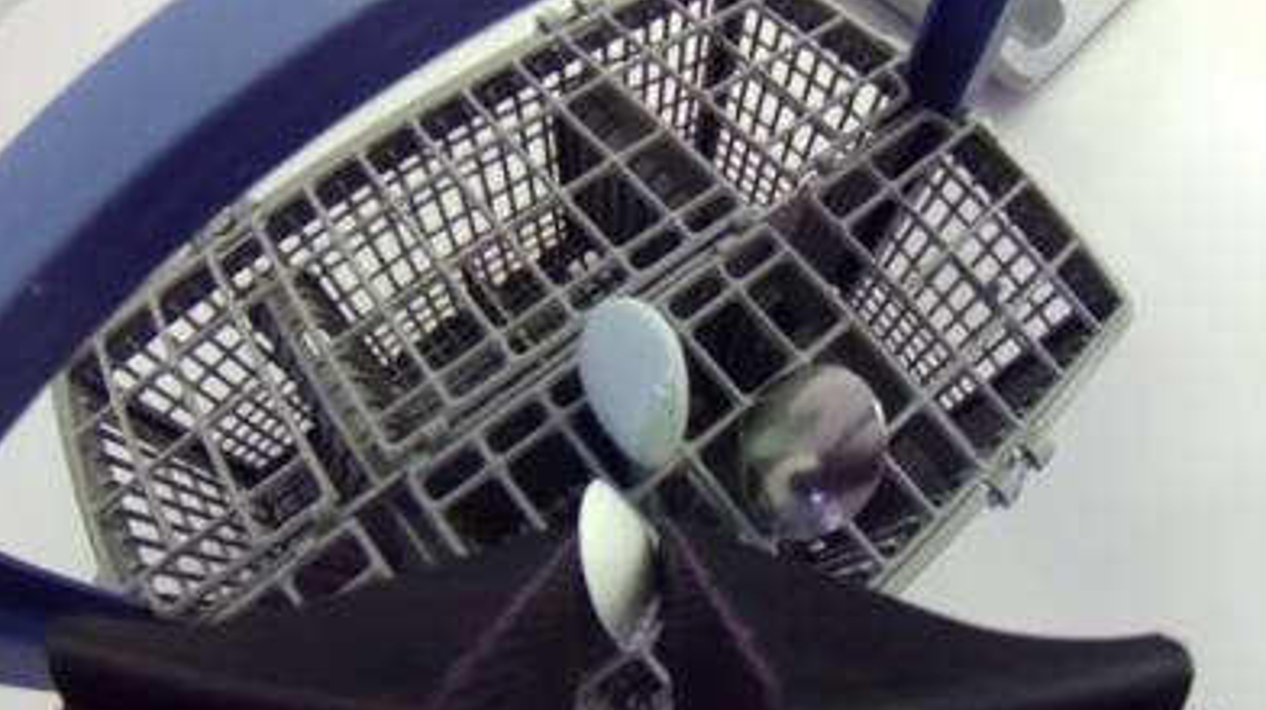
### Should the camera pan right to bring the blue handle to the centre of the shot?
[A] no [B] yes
[A]

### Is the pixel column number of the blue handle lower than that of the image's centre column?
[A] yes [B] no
[A]

